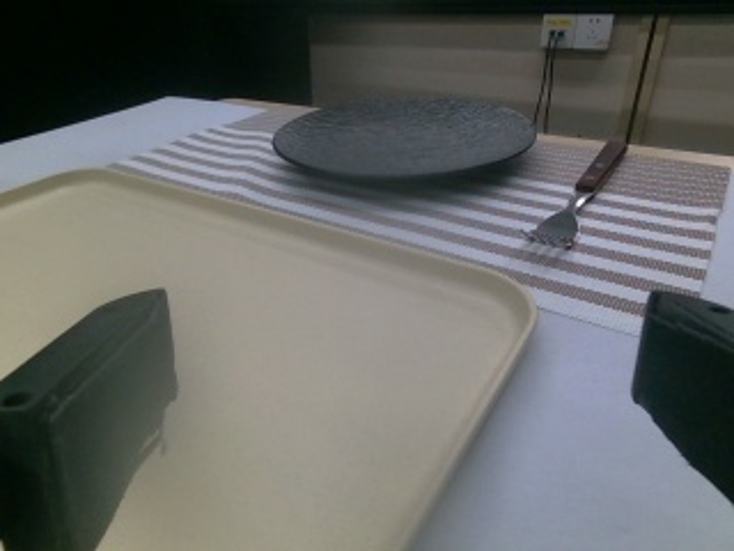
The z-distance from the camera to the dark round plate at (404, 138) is 0.426 m.
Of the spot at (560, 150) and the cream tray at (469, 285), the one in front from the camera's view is the cream tray at (469, 285).
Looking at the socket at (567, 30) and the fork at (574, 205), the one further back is the socket.
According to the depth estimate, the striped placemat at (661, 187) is 0.339 m from the camera.
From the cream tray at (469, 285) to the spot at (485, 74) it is 1.388 m.
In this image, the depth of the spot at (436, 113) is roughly 0.461 m.
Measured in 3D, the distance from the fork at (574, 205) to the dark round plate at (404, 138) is 0.169 m.
